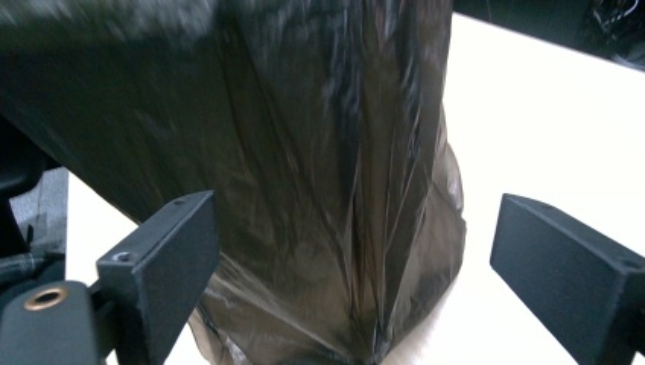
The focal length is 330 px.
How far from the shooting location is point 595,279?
0.209ft

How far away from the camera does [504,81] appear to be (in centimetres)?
37.5

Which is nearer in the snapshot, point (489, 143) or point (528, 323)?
point (528, 323)

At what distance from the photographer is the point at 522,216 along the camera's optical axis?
0.084 meters

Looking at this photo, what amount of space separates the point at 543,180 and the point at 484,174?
4.5 cm

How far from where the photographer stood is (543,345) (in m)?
0.188

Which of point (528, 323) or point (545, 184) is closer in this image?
point (528, 323)

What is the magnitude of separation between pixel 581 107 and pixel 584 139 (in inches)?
2.07

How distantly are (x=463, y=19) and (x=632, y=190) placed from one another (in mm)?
364

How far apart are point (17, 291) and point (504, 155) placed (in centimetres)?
51.6

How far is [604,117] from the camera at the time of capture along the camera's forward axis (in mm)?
314

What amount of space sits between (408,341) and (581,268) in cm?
15.5

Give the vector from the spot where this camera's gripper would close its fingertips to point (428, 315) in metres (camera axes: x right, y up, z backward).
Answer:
(0.058, -0.077, -0.094)

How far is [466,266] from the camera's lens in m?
0.227

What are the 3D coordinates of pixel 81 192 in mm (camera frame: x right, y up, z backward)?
(-246, -10, -336)

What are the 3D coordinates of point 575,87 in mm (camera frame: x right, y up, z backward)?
(272, 102, -352)

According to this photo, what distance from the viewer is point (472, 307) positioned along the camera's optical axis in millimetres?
207

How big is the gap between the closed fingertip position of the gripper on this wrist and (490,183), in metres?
0.210

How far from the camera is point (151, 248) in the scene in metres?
0.063

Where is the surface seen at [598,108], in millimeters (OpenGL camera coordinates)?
(273, 73, -324)

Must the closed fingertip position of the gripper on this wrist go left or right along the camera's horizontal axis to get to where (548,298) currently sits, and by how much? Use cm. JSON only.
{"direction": "right", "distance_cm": 4.3}

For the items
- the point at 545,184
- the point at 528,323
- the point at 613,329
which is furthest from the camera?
the point at 545,184

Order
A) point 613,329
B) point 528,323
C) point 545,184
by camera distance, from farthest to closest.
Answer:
1. point 545,184
2. point 528,323
3. point 613,329

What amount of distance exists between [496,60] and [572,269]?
0.416 m

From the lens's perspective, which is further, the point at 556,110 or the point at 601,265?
the point at 556,110

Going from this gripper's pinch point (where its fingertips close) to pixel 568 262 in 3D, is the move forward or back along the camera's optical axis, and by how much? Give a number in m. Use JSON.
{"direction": "back", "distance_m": 0.042}

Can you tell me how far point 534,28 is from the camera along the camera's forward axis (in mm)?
1393
